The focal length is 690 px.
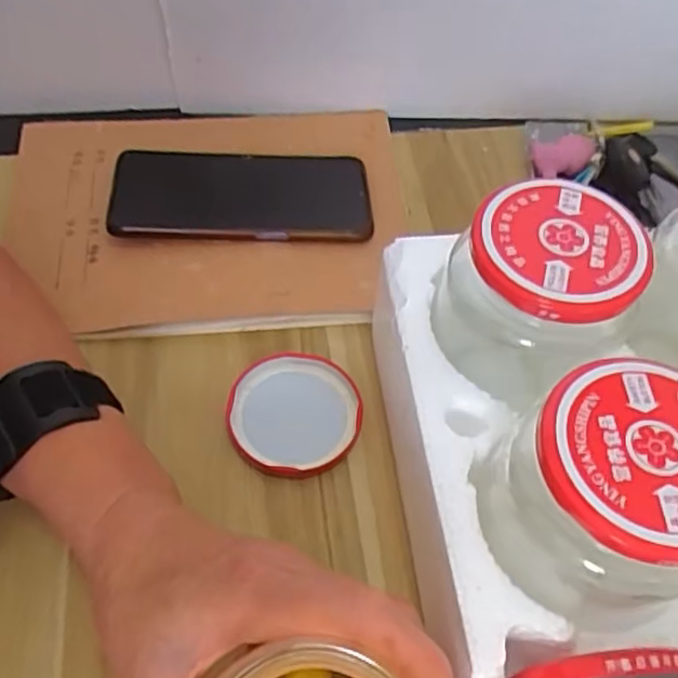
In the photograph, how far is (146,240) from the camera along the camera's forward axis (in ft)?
1.40

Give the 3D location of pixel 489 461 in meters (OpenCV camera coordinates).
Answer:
(0.062, 0.050, 0.283)

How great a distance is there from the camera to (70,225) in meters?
0.44

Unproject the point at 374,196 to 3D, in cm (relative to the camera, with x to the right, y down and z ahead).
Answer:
(2.5, -10.0, 48.7)

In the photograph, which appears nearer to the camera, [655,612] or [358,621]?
[358,621]

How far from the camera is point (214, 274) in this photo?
42.6cm

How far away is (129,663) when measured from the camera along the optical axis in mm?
246

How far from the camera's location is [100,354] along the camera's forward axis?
0.40 meters

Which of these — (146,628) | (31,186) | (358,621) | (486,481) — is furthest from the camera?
(31,186)

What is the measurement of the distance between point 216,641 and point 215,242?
0.847 ft

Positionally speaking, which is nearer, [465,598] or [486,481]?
[465,598]

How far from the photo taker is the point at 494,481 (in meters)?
0.28

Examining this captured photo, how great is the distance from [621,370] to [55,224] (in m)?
0.36

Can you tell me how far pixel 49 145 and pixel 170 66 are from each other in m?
0.10

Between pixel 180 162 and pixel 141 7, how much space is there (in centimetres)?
9.8

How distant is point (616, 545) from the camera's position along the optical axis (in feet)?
0.70

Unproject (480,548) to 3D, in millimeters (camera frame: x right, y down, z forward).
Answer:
(54, 81, 264)

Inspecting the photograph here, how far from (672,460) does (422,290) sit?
0.14 m

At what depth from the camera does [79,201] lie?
444 mm

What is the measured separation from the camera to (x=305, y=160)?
47.0 cm

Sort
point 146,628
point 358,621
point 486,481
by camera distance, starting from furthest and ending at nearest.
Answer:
point 486,481, point 146,628, point 358,621

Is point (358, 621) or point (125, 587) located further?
point (125, 587)

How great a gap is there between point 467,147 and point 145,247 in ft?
0.81
